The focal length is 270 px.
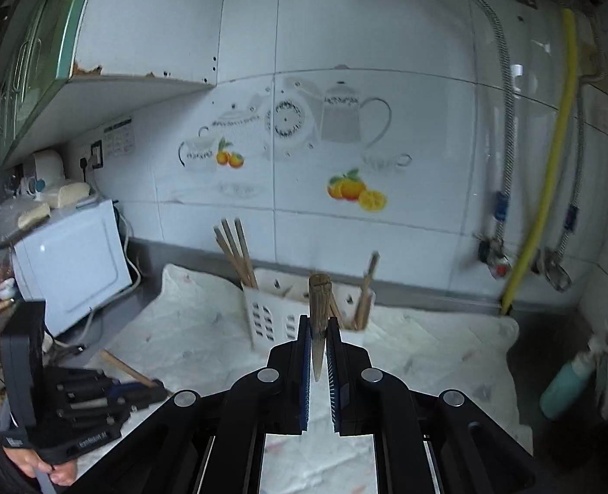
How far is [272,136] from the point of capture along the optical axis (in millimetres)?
435

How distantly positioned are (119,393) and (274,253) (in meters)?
0.390

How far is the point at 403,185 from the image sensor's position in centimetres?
39.3

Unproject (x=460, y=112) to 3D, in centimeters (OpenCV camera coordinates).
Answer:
(23.4, -20.8, 31.6)

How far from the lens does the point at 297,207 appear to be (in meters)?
0.471

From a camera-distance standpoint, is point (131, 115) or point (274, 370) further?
point (131, 115)

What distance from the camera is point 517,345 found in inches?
14.75

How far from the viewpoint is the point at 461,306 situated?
0.400 meters

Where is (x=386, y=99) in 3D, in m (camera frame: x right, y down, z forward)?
(0.123, -0.227, 0.352)

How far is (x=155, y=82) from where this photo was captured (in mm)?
311

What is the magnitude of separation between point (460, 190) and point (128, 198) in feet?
2.591

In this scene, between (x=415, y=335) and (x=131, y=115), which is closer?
(x=415, y=335)

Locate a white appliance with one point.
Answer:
(73, 262)

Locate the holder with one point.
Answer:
(277, 309)

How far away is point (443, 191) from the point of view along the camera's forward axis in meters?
0.373

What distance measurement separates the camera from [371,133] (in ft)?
1.246

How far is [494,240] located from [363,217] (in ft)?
0.730

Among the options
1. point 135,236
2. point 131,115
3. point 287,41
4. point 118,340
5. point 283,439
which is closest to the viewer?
point 283,439

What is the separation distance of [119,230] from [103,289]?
7.55 inches
